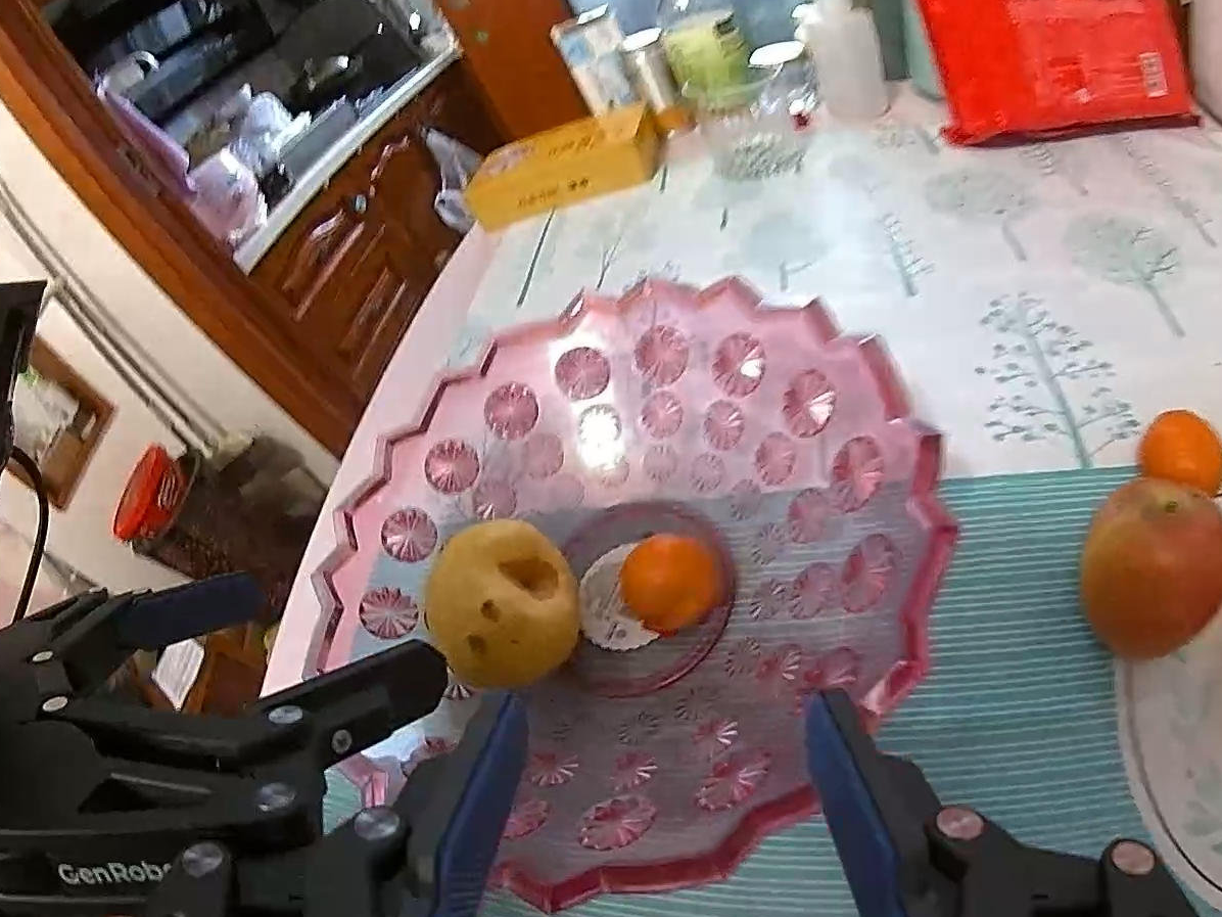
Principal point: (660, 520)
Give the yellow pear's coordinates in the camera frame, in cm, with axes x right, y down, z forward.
(-6.1, 2.5, 23.4)
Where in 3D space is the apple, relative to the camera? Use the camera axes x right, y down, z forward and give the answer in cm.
(16.7, 1.2, 16.4)
